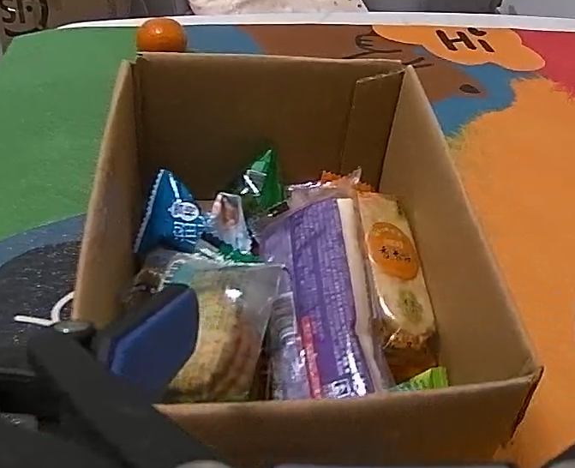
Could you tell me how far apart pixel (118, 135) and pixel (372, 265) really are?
13.3 centimetres.
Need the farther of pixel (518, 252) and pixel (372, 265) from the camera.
Pixel (518, 252).
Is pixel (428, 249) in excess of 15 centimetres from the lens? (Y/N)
Y.
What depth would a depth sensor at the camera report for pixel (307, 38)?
56.9 centimetres.
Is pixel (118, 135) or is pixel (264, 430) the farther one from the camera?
Pixel (118, 135).
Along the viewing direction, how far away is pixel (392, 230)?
31.5 centimetres.
